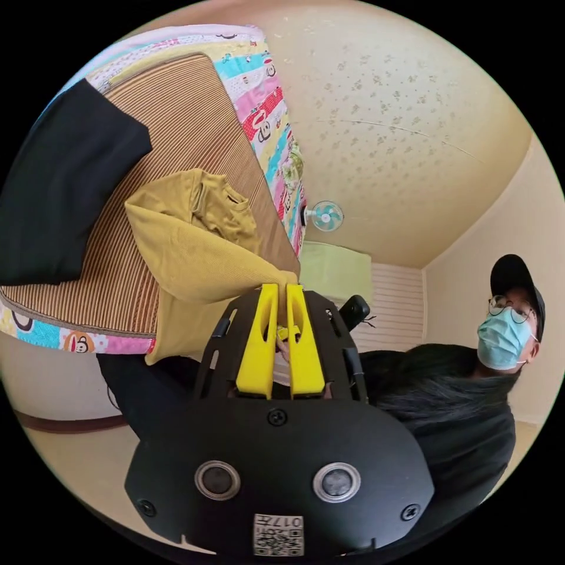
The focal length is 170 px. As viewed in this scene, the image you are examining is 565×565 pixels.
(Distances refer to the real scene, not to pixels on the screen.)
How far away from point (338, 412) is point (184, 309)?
0.501 m

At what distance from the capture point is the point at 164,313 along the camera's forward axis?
0.374 meters

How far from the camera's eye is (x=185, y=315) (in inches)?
17.33

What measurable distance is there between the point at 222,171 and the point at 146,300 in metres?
0.529

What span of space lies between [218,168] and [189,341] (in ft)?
2.038

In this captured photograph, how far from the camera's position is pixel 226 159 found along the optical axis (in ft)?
1.697

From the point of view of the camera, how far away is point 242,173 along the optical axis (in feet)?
2.087

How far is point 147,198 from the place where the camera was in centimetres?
28.6

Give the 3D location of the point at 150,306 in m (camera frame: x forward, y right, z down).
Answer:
(0.346, -0.347, 0.046)

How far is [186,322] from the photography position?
444 millimetres

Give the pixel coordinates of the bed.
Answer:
[195, 123]

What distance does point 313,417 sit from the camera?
0.153 ft

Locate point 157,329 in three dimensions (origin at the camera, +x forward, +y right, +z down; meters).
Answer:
(0.361, -0.343, 0.111)

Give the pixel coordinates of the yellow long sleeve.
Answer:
[195,248]

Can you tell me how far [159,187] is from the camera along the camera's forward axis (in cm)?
30.8

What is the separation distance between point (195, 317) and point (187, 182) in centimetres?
41.3
